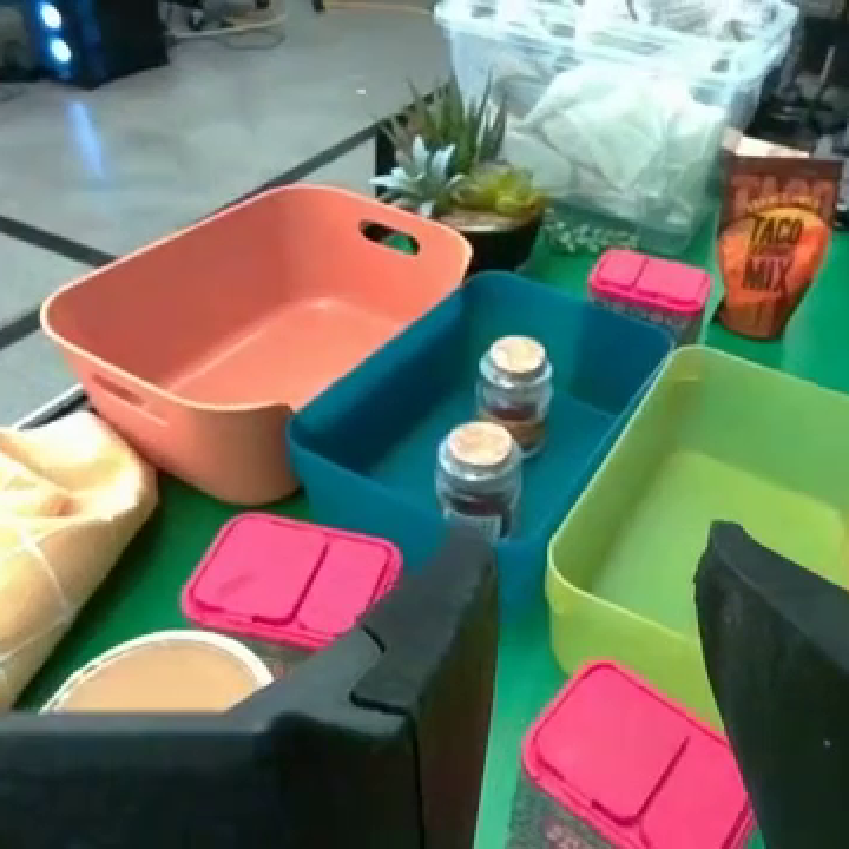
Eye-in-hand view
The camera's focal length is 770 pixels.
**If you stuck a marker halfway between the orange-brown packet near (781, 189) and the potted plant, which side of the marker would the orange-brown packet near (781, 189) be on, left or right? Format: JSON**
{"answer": "right"}

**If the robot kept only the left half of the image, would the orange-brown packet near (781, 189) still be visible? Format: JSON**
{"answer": "no"}

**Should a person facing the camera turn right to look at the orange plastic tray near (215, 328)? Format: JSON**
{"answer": "yes"}

